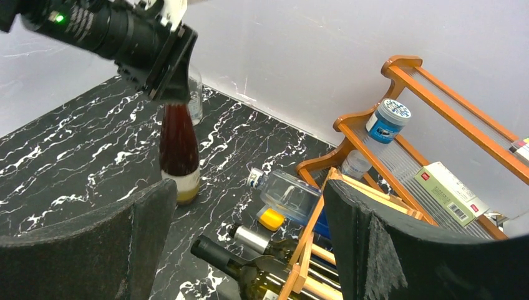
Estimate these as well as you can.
### how far ahead along the gripper direction is the green wine bottle at <259, 274>
I need it in centimetres.
Looks like 2.0 cm.

